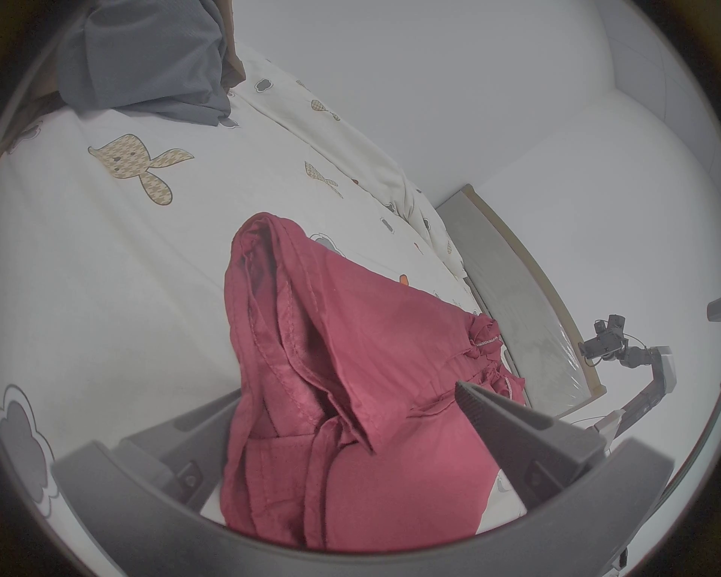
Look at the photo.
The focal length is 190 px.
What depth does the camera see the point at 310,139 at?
The point at 310,139 sits about 36.0 centimetres away.
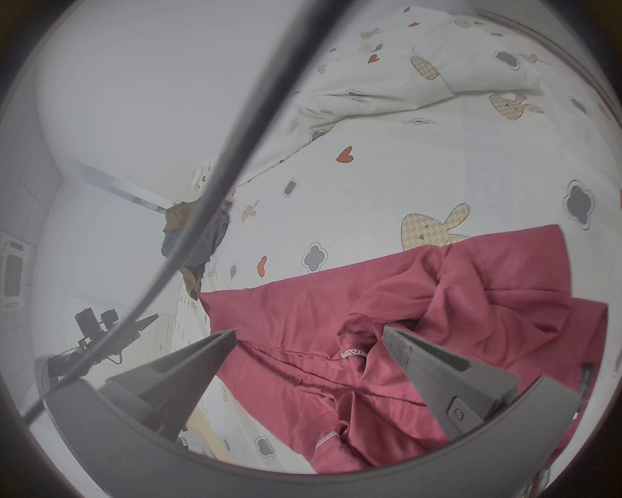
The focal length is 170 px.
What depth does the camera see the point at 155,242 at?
The point at 155,242 sits about 241.3 centimetres away.
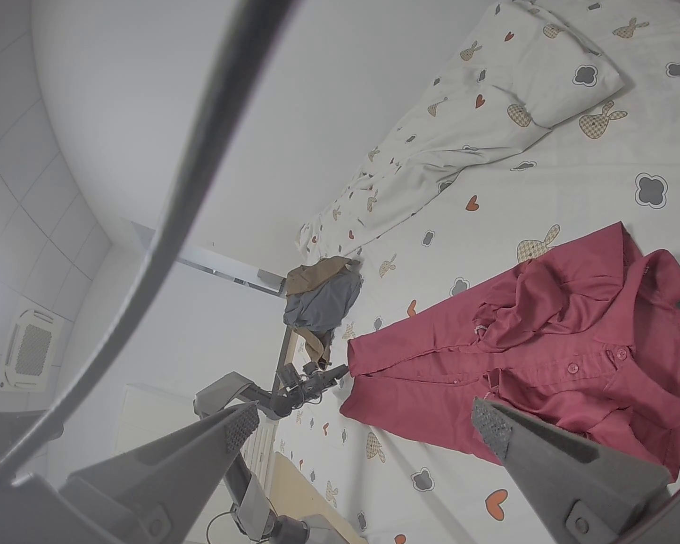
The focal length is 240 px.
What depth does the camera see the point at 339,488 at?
The point at 339,488 sits about 51.4 centimetres away.
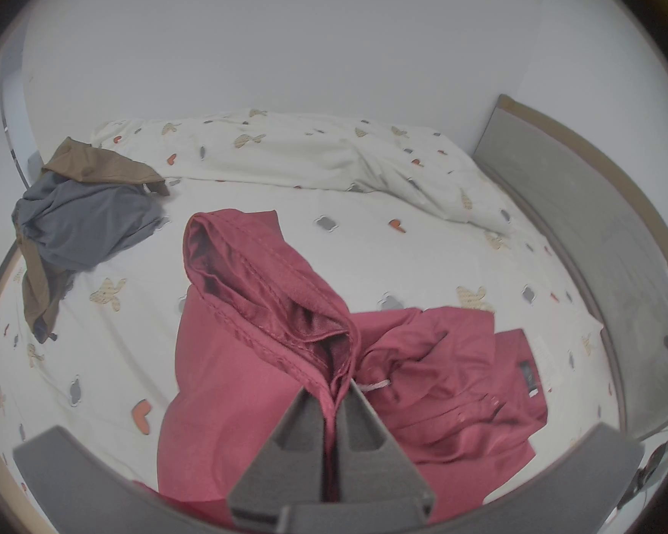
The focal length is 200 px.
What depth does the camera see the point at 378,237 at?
The point at 378,237 sits about 36.4 centimetres away.
